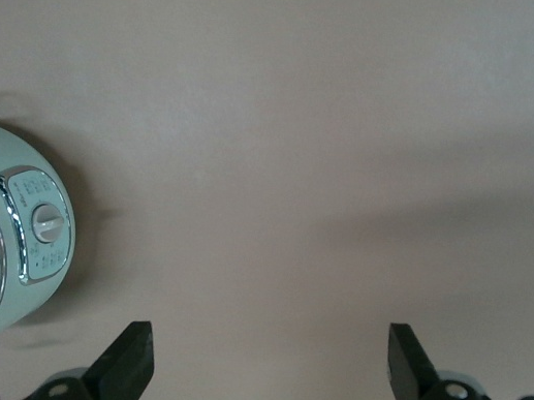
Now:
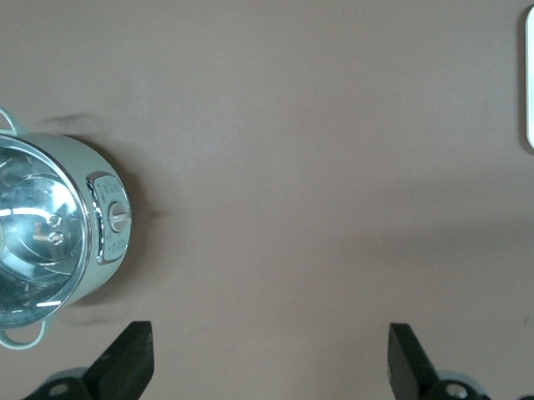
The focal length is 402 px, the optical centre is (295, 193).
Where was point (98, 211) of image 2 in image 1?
[16, 218]
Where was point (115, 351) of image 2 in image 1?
on the gripper
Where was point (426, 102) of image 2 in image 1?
[437, 63]
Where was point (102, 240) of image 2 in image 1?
[25, 254]
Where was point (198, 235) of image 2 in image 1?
[159, 237]
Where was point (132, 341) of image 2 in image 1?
on the gripper
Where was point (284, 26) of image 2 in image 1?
out of view
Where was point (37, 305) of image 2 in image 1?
out of view
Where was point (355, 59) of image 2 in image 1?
[346, 9]
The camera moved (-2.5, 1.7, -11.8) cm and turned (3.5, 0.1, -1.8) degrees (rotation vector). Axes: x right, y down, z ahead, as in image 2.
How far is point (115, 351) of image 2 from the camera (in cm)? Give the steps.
In image 1: it moves with the camera, so can't triangulate
Depth by eye: about 12.8 cm
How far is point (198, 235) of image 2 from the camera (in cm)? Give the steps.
In image 1: (159, 237)
Lens distortion: small
Without the rotation = (159, 237) rotated by (-3.5, -0.1, 1.8) degrees = (155, 258)
Parallax in x = 155 - 198 = -43 px
Pixels from centre = 155 - 295 = -140 px
Depth = (focal length * move right - pixels from centre * move ahead) / parallax = (402 * (-2.5) - (-140) * (-11.8)) / (-43) = (-1005 - 1652) / (-43) = -2657 / (-43) = 61.8 cm
